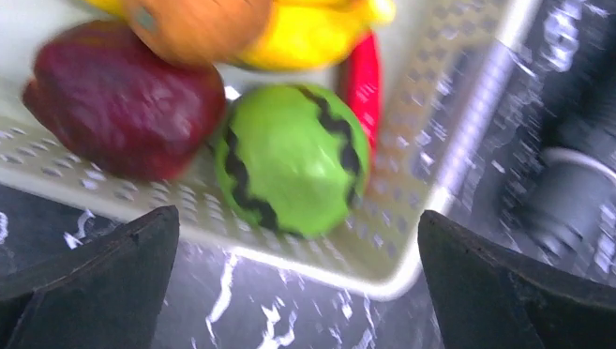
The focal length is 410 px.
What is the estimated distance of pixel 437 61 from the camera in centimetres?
24.5

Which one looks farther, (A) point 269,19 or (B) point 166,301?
(B) point 166,301

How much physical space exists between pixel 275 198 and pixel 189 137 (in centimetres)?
4.8

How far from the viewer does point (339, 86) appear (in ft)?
0.84

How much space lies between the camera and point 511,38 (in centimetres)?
20.4

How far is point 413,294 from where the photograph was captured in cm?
31.7

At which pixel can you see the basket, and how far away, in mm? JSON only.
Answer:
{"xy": [402, 159], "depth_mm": 240}

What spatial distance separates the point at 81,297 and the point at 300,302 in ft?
0.72

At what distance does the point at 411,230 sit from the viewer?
21.4 cm

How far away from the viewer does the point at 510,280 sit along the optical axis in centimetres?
8.5

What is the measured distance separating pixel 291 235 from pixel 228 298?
0.10 m

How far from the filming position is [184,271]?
0.855 ft

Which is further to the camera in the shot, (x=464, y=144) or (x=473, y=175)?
(x=473, y=175)

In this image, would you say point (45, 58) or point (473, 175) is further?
point (473, 175)

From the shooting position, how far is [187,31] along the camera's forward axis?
0.502 feet

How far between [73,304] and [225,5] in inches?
4.54

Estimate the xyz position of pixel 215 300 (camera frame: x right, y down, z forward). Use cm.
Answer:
(-6.2, 8.4, 27.0)

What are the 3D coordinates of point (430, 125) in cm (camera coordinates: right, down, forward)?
(7.0, -2.8, 23.1)
